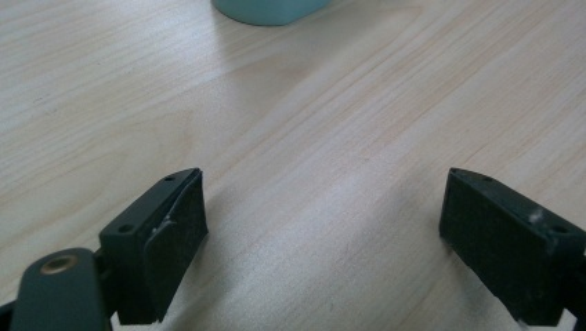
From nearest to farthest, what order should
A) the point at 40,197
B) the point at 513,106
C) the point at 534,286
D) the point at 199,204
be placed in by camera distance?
the point at 534,286, the point at 199,204, the point at 40,197, the point at 513,106

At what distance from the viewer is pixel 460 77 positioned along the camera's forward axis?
13.7 cm

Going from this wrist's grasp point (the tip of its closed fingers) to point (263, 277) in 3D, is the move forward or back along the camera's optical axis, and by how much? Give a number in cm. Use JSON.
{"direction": "back", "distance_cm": 1.8}

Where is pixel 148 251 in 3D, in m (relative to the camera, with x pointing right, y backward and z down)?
(-0.029, -0.060, 0.017)

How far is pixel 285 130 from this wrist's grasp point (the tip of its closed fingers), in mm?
27

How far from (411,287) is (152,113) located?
0.119 metres

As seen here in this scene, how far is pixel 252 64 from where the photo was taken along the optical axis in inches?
5.54

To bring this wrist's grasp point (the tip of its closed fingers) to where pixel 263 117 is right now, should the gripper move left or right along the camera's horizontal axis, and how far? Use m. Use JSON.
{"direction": "left", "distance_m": 0.022}

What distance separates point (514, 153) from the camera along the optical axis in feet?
0.384

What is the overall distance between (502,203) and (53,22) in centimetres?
21.0

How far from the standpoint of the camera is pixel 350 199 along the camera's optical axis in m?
0.108

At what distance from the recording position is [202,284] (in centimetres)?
9.5

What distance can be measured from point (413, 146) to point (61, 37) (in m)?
0.176

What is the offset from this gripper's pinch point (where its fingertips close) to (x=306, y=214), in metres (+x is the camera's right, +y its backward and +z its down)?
(-0.005, 0.008, 0.010)

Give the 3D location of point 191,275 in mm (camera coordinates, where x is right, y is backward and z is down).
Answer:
(-33, -96, 35)

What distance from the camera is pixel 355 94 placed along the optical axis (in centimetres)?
13.2

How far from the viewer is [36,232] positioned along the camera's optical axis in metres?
0.102

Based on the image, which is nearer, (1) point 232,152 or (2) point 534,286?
(2) point 534,286

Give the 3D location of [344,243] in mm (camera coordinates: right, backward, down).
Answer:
(17, -101, 26)

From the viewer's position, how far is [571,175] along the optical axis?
112mm

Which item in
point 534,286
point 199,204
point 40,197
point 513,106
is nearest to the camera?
point 534,286

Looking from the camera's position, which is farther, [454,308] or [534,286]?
[454,308]

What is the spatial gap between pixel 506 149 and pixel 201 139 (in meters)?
0.122

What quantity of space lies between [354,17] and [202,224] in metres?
0.130

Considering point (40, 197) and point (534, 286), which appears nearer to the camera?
point (534, 286)

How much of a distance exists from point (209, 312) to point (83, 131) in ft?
0.295

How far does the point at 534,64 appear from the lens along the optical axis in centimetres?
14.1
